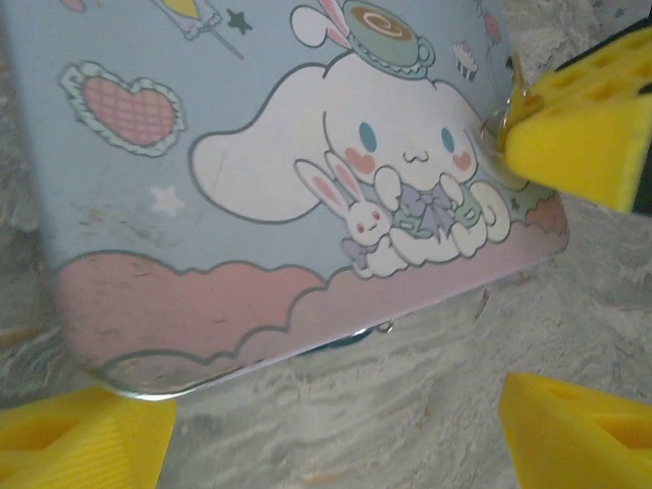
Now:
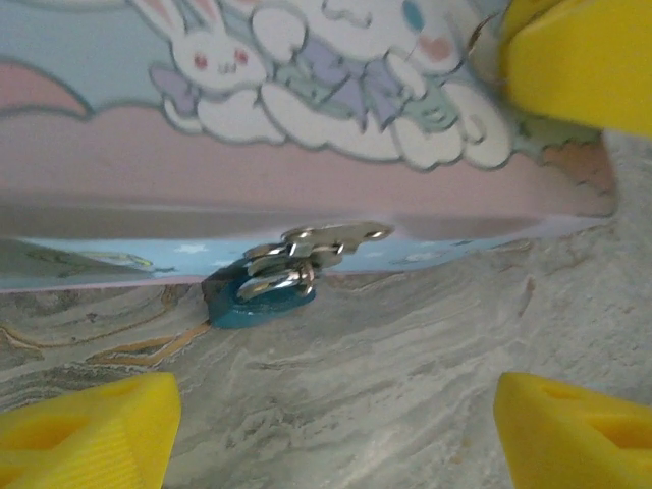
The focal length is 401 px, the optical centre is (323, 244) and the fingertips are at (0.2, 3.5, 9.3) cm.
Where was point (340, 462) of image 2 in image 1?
[334, 414]
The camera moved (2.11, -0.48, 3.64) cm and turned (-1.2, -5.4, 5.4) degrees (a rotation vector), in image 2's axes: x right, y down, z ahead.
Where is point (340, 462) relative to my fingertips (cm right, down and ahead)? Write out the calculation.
In image 1: (334, 414)
Lens distortion: small
Corrected for the turn = (334, 414) rotated by (1.2, 5.4, -5.4) degrees = (387, 402)
Parallax in y = 402 − 462 = -60 px
Pixels from centre = 402 − 244 = 158 px
Depth = (focal length × move down − pixels from centre × move ahead) ÷ parallax = (401 × (-0.48) − 158 × 3.64) ÷ (-60) = (-192.48 − 575.12) ÷ (-60) = -767.6 ÷ (-60) = 12.8 cm
Right of the camera = (x − centre x) × depth ÷ focal length = (340 − 323) × 12.8 ÷ 401 = 0.5 cm
Down from the camera = (y − centre y) × depth ÷ focal length = (462 − 244) × 12.8 ÷ 401 = 7.0 cm
Offset = (right, down, depth) − fingertips = (0.5, 7.0, 12.8) − (0.2, 3.5, 9.3) = (0.3, 3.5, 3.5) cm
Between the fingers? no
